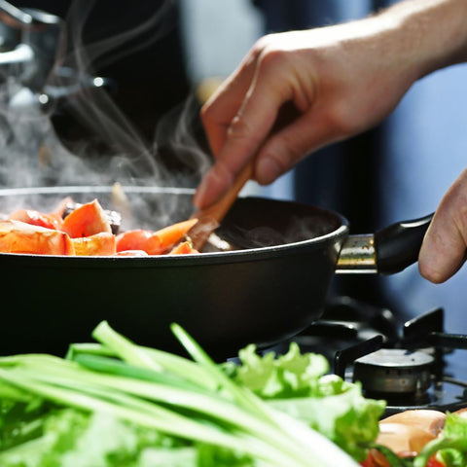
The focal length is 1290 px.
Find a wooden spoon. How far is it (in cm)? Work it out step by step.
Position in the image: (217, 210)
Edges: (192, 242), (253, 161)
Span in the image = sqrt((253 - 192)**2 + (242 - 161)**2) = 101 px
Physical span ~ 8.6 cm
Distance = focal length * physical span / span in the image = 1290 * 8.6 / 101 = 109.8 cm
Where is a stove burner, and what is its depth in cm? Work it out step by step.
Position in the image: (394, 373)
Edges: (353, 372), (430, 373)
Span in the image = sqrt((430 - 353)**2 + (373 - 372)**2) = 77 px
Physical span ~ 5.5 cm
Distance = focal length * physical span / span in the image = 1290 * 5.5 / 77 = 92.1 cm
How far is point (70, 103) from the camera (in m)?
1.379
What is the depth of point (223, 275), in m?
0.830
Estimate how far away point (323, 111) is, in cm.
116.2
